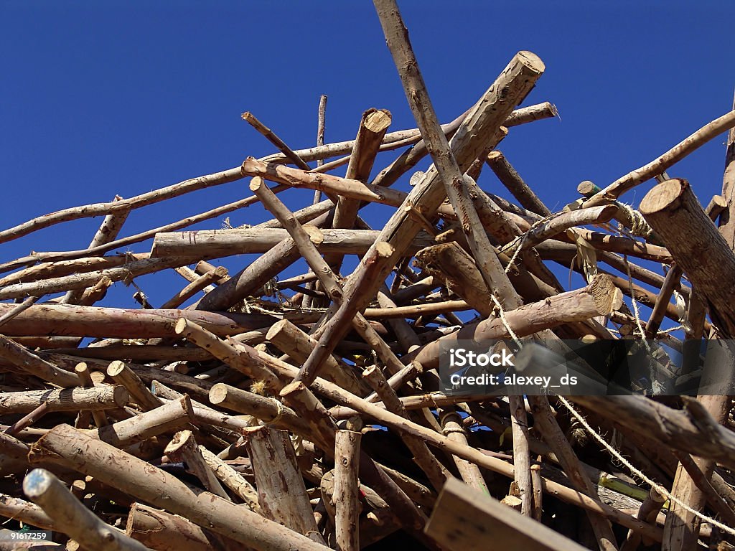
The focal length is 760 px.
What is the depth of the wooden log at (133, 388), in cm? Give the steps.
Endpoints: (110, 363), (156, 407)
Actual span: about 33.4 cm
Span in pixels = sqrt((156 - 110)^2 + (407 - 363)^2) = 64 px
Depth = focal length * actual span / span in pixels = 760 * 33.4 / 64 = 396.6 cm
